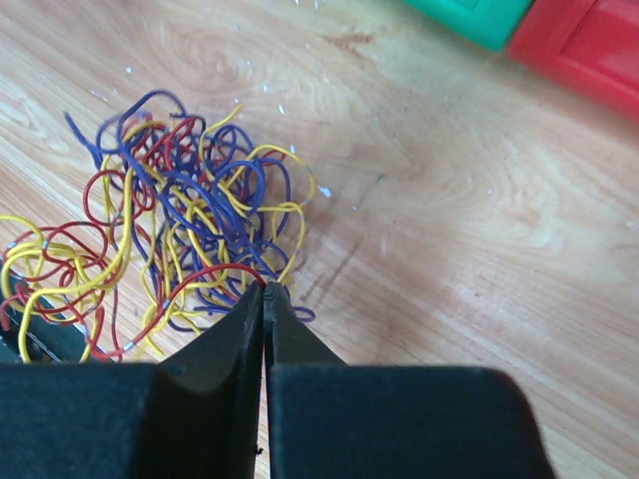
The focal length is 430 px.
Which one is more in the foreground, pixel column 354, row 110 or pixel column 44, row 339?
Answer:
pixel column 354, row 110
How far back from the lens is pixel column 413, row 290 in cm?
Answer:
19.0
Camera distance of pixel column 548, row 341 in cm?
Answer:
17.8
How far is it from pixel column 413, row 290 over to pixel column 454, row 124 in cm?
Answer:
7.4
